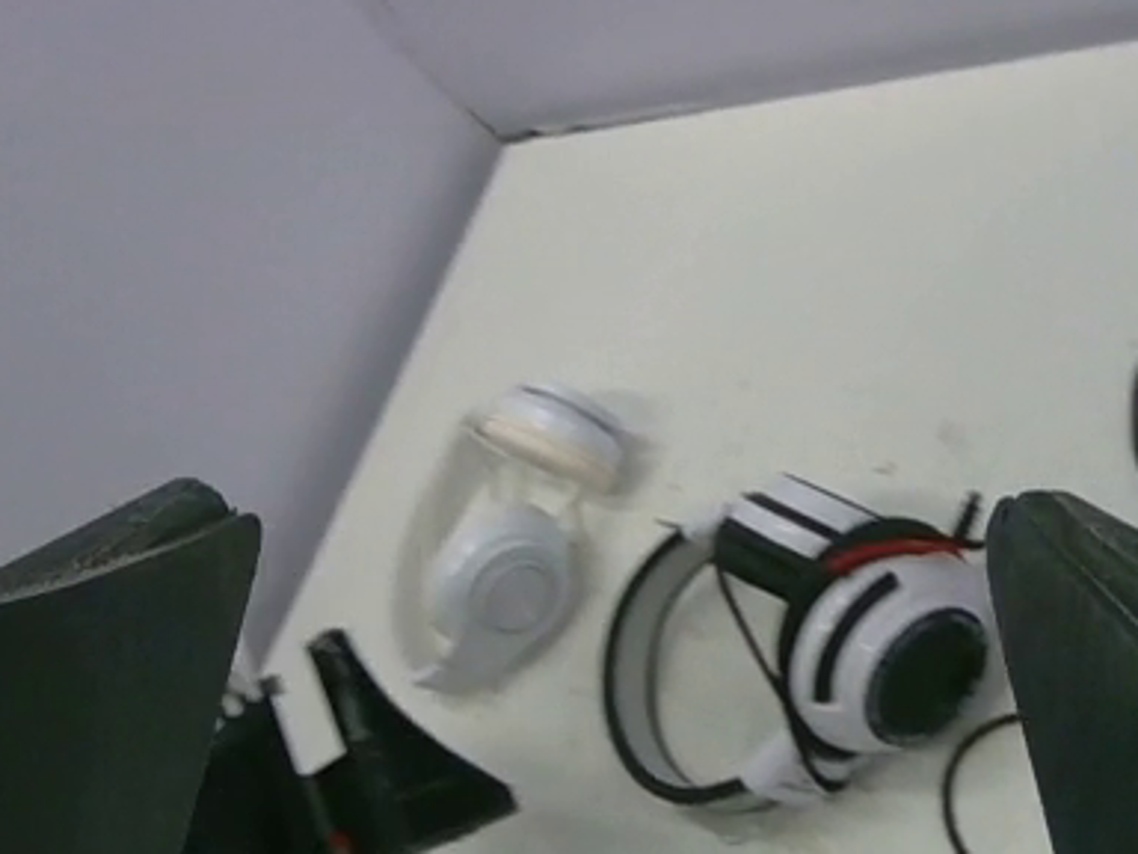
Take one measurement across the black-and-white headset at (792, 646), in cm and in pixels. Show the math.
Actual size ≈ 12.8 cm
Opposite edges: (721, 510), (856, 768)
Apparent size = √((856 - 721)² + (768 - 510)²) = 291 px
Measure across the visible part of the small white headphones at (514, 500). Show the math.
Actual size ≈ 18.5 cm
Opposite edges: (448, 691), (553, 388)
Apparent size = √((553 - 448)² + (691 - 388)²) = 321 px
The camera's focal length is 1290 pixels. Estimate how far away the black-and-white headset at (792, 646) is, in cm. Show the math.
Depth = focal length × actual size / apparent size = 1290 × 12.8 / 291 = 56.7 cm
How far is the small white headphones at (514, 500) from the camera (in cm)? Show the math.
Depth = focal length × actual size / apparent size = 1290 × 18.5 / 321 = 74.3 cm
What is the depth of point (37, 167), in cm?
83.3
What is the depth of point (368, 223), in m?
1.026
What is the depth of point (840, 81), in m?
0.884
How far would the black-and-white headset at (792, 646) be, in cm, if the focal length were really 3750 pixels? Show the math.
Depth = focal length × actual size / apparent size = 3750 × 12.8 / 291 = 164.9 cm
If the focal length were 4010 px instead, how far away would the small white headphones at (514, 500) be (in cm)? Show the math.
Depth = focal length × actual size / apparent size = 4010 × 18.5 / 321 = 231.1 cm
